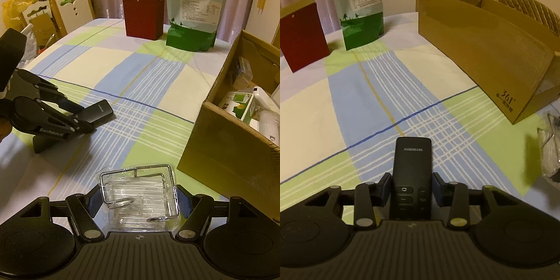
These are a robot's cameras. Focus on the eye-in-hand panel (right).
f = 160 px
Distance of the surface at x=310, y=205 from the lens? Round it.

Approx. 7 centimeters

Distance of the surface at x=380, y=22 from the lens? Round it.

Approx. 32 centimeters

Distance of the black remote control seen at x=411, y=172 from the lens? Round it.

Approx. 15 centimeters

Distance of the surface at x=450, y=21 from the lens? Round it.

Approx. 23 centimeters

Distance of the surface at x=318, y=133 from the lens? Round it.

Approx. 20 centimeters

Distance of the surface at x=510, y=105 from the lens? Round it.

Approx. 21 centimeters

